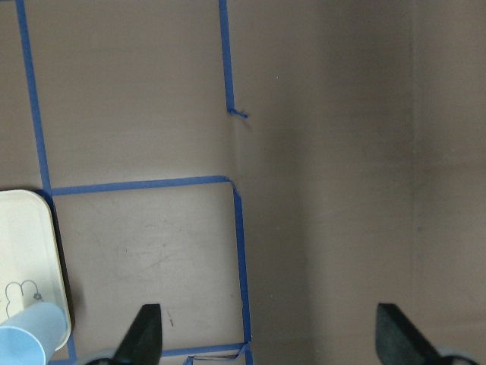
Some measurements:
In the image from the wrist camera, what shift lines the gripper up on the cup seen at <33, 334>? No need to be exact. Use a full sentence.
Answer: The horizontal and vertical correction to target the cup seen at <33, 334> is 0.25 m left and 0.13 m down.
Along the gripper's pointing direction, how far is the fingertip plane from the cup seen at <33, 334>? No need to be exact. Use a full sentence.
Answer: The gripper's remaining advance to be level with the cup seen at <33, 334> is 0.21 m.
